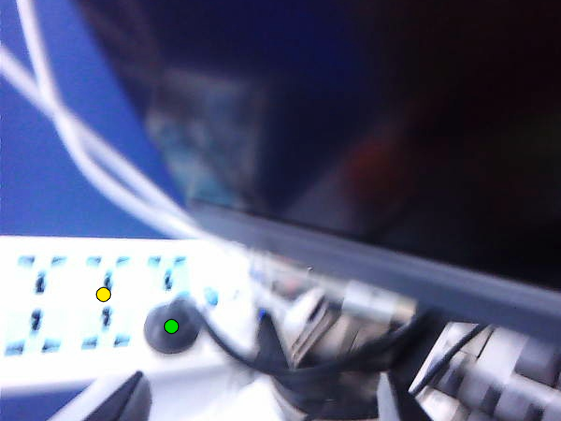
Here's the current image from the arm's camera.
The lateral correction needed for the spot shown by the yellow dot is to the left.
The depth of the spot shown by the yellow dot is 0.317 meters.
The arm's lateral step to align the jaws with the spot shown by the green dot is 0.090 meters left.
